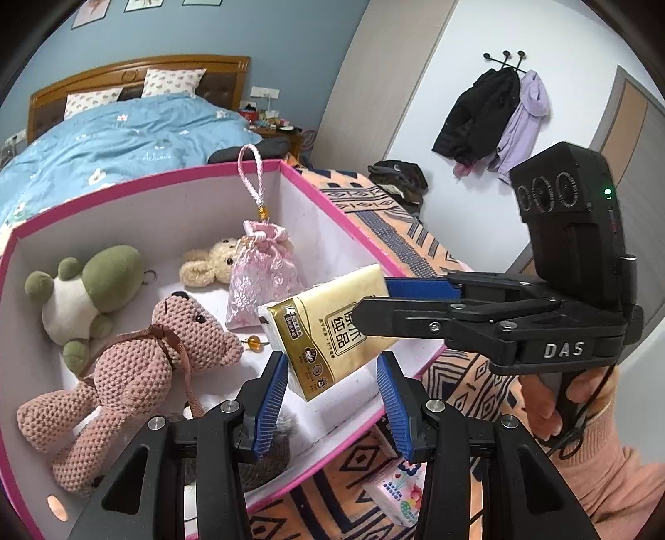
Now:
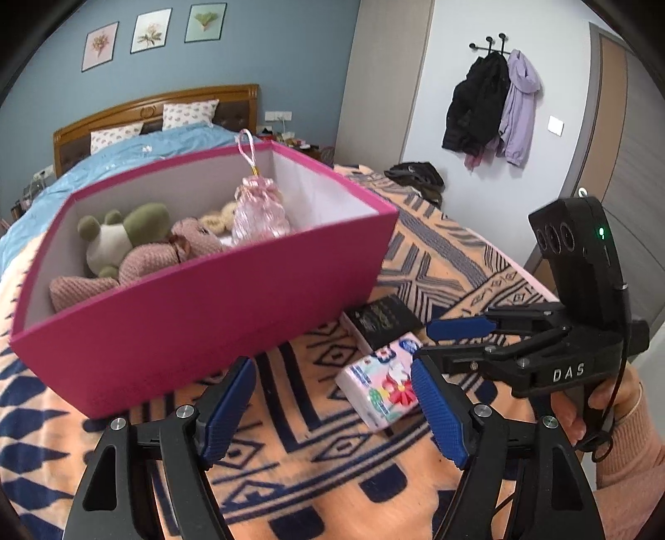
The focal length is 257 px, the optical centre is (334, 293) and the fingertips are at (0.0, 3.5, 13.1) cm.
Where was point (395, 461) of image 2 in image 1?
out of view
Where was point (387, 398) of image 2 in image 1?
[414, 506]
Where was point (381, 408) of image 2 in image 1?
[409, 515]
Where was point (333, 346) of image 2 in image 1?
[356, 448]
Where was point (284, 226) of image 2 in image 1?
[295, 291]
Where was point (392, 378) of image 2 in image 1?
[418, 486]
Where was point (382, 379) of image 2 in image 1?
[410, 491]
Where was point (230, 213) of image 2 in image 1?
[223, 260]
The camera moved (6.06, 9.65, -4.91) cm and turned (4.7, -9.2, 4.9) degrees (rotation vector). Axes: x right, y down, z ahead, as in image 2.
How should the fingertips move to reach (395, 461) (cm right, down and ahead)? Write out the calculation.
Match in image 1: out of view, so can't triangulate
Depth by eye ≈ 15.1 cm
Right of the camera ≈ 4.3 cm
Down from the camera ≈ 12.0 cm
From the fingertips = (right, down, depth) − fingertips = (4.3, 12.0, 15.1) − (0.0, 3.5, 13.1) = (4.3, 8.5, 2.0) cm
Between the fingers? no
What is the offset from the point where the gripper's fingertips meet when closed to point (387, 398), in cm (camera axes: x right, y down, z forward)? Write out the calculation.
Match in image 1: (414, 506)
Lens distortion: too large to triangulate
Depth by eye ≈ 16.3 cm
Right of the camera ≈ 3.6 cm
Down from the camera ≈ 7.2 cm
From the fingertips = (right, down, depth) − fingertips = (3.6, 7.2, 16.3) − (0.0, 3.5, 13.1) = (3.6, 3.7, 3.2) cm
Between the fingers? no
